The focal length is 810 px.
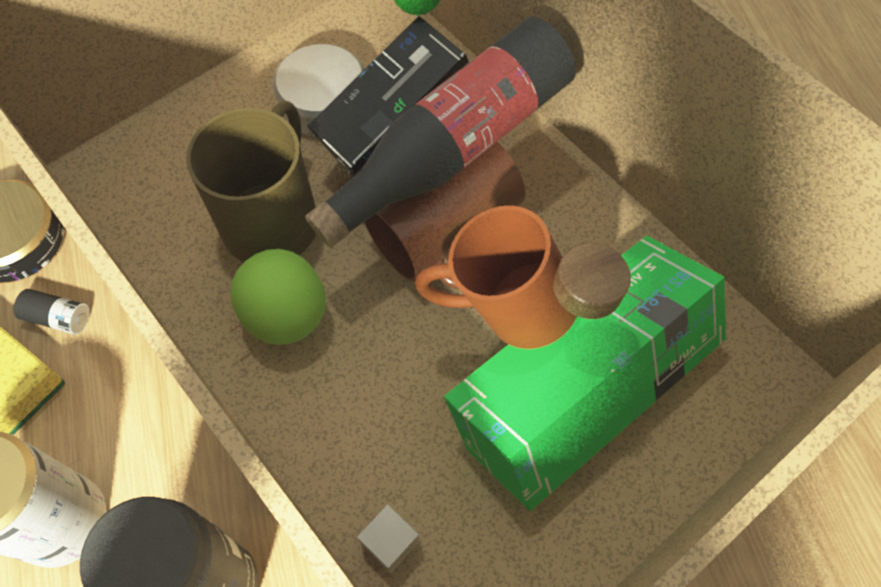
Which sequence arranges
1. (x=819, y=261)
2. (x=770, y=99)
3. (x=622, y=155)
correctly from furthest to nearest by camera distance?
(x=622, y=155), (x=819, y=261), (x=770, y=99)

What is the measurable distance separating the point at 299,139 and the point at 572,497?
370mm

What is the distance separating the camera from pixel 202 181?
0.63 meters

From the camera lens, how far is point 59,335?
654 mm

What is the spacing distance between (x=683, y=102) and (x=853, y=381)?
232 millimetres

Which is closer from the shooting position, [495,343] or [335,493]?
[335,493]

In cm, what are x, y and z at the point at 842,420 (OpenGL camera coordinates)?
(19.7, -6.2, -39.4)

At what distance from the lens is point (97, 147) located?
733 mm

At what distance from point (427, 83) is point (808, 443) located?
0.40 meters

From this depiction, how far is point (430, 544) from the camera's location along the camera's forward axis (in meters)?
0.58

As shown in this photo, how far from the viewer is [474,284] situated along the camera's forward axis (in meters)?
0.57

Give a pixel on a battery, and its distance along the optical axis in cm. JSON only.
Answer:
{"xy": [51, 311], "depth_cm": 63.6}

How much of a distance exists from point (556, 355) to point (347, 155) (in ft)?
0.76

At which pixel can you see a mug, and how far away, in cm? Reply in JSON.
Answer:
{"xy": [502, 268], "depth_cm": 59.0}

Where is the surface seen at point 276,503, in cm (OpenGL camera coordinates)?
(-7.7, -9.8, -37.7)

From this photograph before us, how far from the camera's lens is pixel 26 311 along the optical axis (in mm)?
639

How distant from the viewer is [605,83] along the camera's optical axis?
2.104 ft

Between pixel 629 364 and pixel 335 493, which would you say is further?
pixel 335 493

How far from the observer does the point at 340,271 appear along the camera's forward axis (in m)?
0.68
